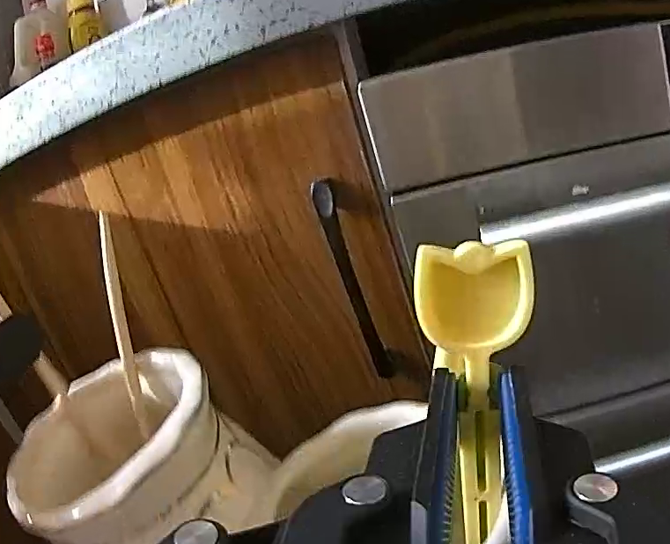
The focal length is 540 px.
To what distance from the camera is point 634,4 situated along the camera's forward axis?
339 millimetres

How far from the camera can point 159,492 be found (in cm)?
13.4

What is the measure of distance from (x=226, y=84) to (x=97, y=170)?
0.12 metres

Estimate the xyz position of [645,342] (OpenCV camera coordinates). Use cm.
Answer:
(23.8, 5.8, 36.8)

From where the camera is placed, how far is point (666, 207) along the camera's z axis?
28.0cm

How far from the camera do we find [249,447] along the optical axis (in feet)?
0.58

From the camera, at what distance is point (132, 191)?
0.38m

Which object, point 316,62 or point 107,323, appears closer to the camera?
point 316,62

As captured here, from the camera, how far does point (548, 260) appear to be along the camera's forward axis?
0.35 m

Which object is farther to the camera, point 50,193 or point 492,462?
point 50,193

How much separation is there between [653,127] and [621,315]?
0.14m

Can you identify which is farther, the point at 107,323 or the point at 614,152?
the point at 107,323

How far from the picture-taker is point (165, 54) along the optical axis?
307 mm

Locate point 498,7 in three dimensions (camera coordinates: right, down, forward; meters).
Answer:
(0.120, -0.210, 0.377)

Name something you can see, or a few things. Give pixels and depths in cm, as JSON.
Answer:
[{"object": "yellow utensil", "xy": [474, 295], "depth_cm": 12.5}]

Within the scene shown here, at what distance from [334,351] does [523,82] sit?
0.24 meters

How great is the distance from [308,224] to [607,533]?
1.043 ft

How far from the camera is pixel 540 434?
0.302ft
